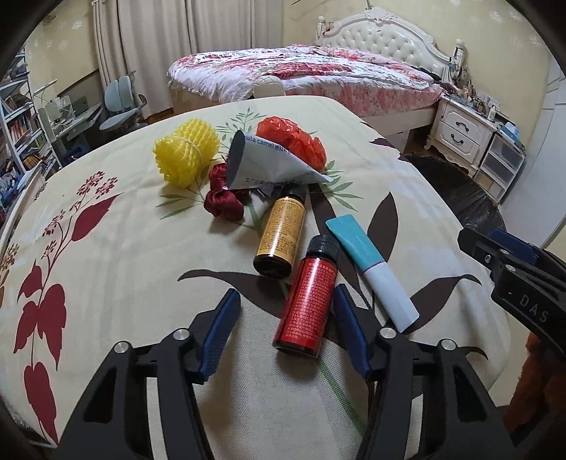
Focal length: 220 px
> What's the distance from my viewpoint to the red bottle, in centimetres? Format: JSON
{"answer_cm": 10.6}
